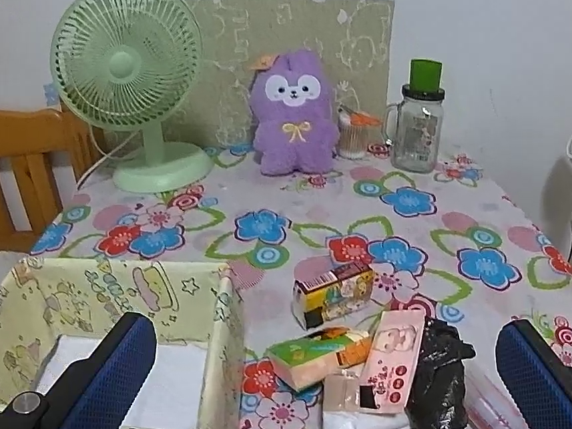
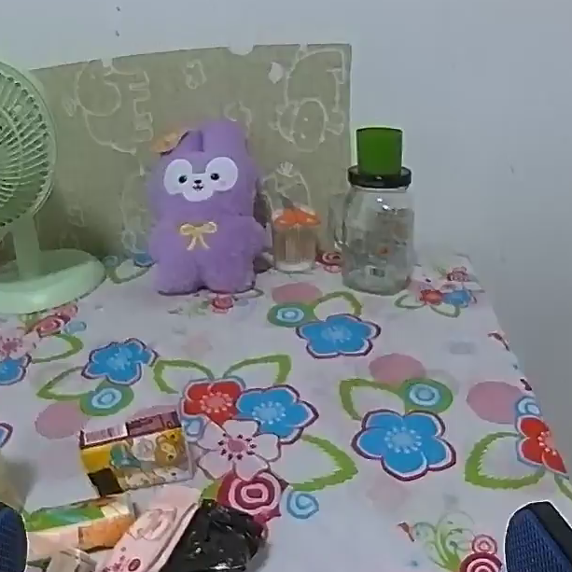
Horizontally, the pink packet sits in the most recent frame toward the left.
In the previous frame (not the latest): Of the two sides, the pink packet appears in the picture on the right.
